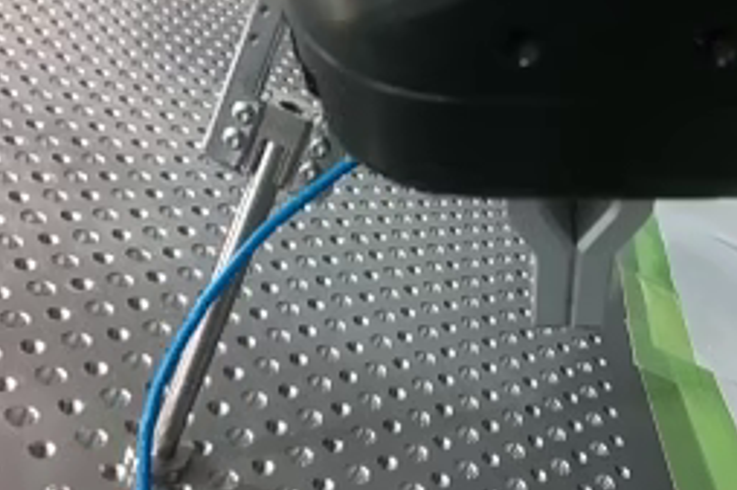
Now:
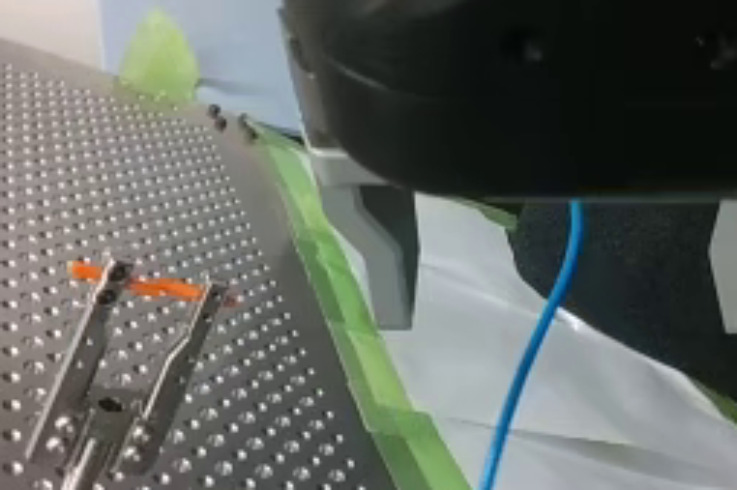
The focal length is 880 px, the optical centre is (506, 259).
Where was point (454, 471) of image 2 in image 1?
[729, 429]
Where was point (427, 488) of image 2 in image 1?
[691, 435]
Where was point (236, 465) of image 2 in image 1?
[483, 349]
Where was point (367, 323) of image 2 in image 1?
[664, 279]
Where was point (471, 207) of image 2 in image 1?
out of view
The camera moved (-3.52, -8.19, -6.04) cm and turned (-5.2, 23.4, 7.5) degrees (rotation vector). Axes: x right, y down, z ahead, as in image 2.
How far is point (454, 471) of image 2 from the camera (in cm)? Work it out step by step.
Same point in image 1: (729, 429)
Lens distortion: small
Corrected for the turn = (729, 429) rotated by (5.2, -23.4, -7.5) degrees = (379, 338)
Parallax in y = 338 - 471 = -133 px
Pixels from centre = 338 - 259 = 79 px
Depth = (focal length · move down - pixels from centre · move ahead) / parallax = (880 · (-8.19) - 79 · (-6.04)) / (-133) = (-7207.2 - (-477.16)) / (-133) = -6730.04 / (-133) = 50.6 cm
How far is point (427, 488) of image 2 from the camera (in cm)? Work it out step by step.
Same point in image 1: (691, 435)
Lens distortion: small
Corrected for the turn = (691, 435) rotated by (5.2, -23.4, -7.5) degrees = (343, 350)
Parallax in y = 350 - 488 = -138 px
Pixels from centre = 350 - 259 = 91 px
Depth = (focal length · move down - pixels from centre · move ahead) / parallax = (880 · (-8.19) - 91 · (-6.04)) / (-138) = (-7207.2 - (-549.64)) / (-138) = -6657.56 / (-138) = 48.2 cm
